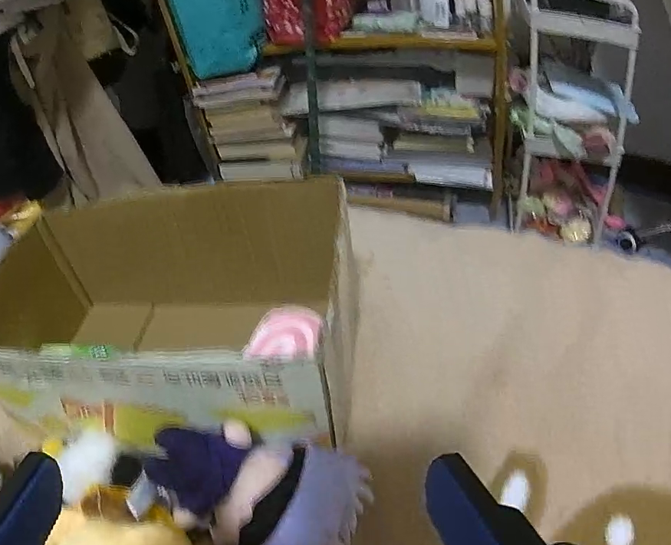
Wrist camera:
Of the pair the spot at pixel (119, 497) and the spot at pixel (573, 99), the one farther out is the spot at pixel (573, 99).
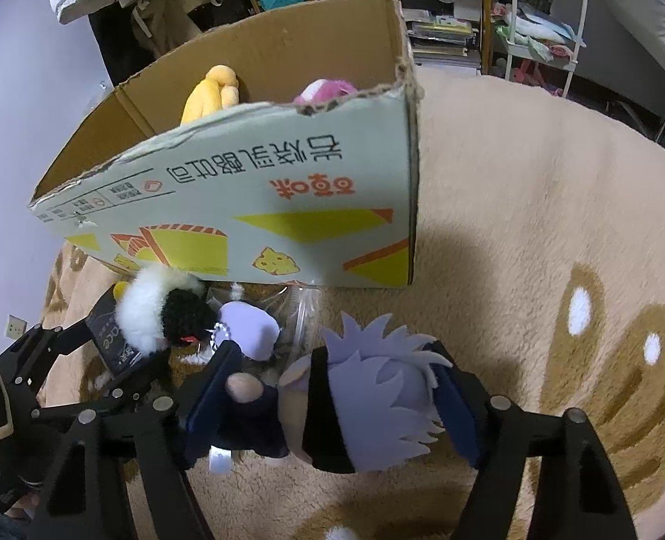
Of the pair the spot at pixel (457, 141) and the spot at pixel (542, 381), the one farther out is the spot at pixel (457, 141).
